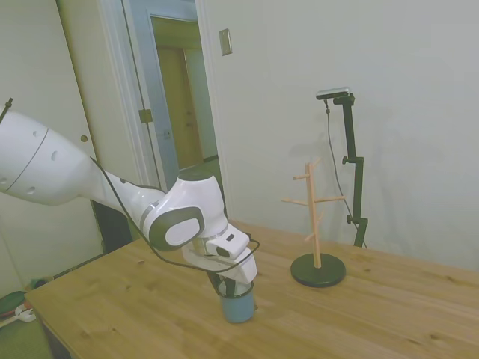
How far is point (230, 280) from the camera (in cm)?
69.6
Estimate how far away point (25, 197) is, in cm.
40.6
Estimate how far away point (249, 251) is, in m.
0.63
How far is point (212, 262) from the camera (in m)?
0.68
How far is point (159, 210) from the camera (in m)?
0.55
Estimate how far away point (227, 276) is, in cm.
68.2
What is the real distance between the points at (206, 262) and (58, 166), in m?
0.40
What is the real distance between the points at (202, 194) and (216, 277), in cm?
25.1
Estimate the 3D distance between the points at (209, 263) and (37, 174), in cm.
41.0
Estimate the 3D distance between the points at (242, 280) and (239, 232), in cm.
10.3
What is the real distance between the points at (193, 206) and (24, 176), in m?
0.27
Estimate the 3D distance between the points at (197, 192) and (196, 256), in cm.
20.8
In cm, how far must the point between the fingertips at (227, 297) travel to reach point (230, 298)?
2.4
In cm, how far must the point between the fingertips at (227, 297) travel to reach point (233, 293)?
2.5
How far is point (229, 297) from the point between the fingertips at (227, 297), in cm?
2.9
